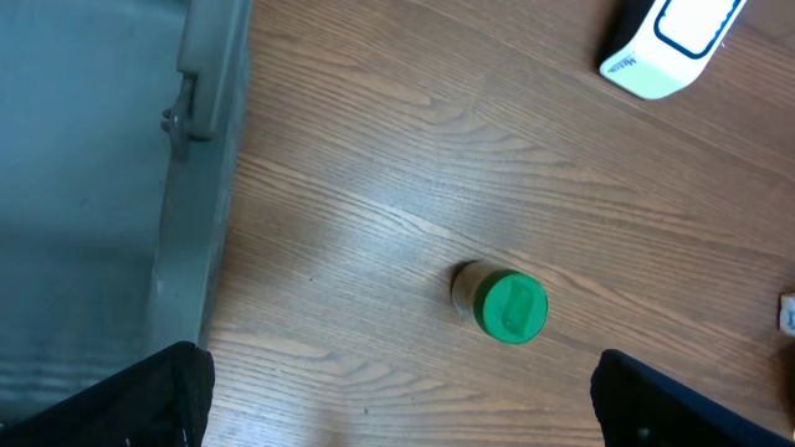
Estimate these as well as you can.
Question: distance from fingertips to the green-lidded jar seen at <508, 304>?
Answer: 28.8 cm

Question: In this image, is the grey bin seen at <86, 186> less than 25 cm from the tips of the fingers? (Y/N)
Answer: N

